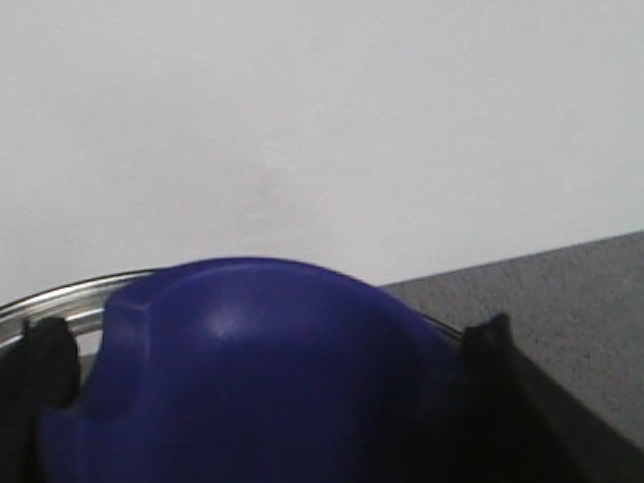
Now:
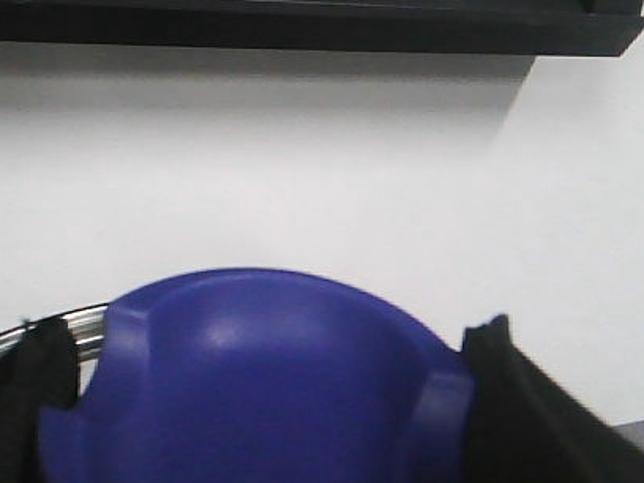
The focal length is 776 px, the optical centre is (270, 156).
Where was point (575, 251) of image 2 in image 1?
[524, 57]
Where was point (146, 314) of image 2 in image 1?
moved
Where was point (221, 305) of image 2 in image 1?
moved
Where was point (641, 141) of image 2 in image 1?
out of view
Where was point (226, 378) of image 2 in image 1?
moved
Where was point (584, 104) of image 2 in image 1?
out of view
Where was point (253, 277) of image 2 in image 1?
moved
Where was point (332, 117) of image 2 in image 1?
out of view
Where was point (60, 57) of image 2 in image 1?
out of view
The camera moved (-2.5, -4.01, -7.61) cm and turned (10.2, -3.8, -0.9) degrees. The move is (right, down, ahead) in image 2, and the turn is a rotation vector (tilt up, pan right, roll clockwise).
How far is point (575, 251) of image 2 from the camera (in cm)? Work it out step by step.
Same point in image 1: (524, 57)
Lens distortion: small
Corrected for the turn = (524, 57) rotated by (-10.2, 3.8, 0.9) degrees = (581, 200)
Parallax in y = 200 - 251 = -51 px
Pixels from centre = 200 - 156 = 44 px
Depth = (focal length × move down - pixels from centre × move ahead) / parallax = (776 × (-4.01) - 44 × (-7.61)) / (-51) = (-3111.76 - (-334.84)) / (-51) = -2776.92 / (-51) = 54.4 cm
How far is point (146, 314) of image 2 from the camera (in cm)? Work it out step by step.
Same point in image 1: it moved, so can't triangulate
Estimated depth ≈ 11.6 cm
